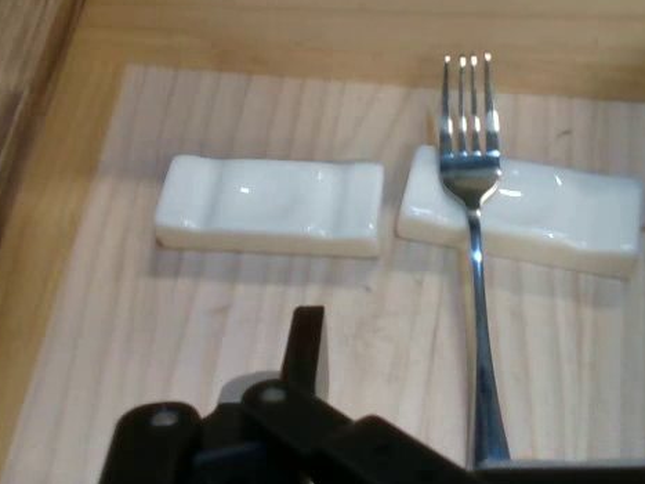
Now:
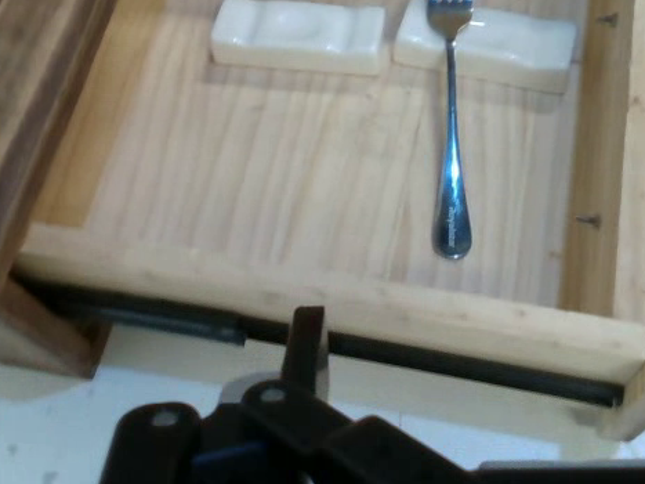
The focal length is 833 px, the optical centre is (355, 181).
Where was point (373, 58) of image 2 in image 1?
[371, 240]
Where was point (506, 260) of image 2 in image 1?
out of view
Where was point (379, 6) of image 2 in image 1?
[374, 160]
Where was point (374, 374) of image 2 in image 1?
out of view
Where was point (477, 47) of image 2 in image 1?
[510, 225]
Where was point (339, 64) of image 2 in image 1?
[326, 247]
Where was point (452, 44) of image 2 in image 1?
[476, 218]
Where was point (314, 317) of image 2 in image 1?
on the gripper
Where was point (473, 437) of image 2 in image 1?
out of view
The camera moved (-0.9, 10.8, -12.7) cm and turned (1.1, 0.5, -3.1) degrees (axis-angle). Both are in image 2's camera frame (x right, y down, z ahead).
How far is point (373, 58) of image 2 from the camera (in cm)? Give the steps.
In image 1: (371, 240)
Lens distortion: small
Corrected for the turn = (371, 240) rotated by (-1.1, -0.5, 3.1) degrees = (360, 257)
Parallax in y = 257 - 58 = 199 px
Pixels from centre = 257 - 181 = 76 px
Depth = (focal length * move down - pixels from centre * move ahead) / parallax = (833 * 10.8 - 76 * (-12.7)) / 199 = (8996.4 - (-965.2)) / 199 = 9961.6 / 199 = 50.1 cm
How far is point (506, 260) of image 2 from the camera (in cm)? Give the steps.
In image 1: out of view, so can't triangulate
Depth by eye ~ 45.4 cm
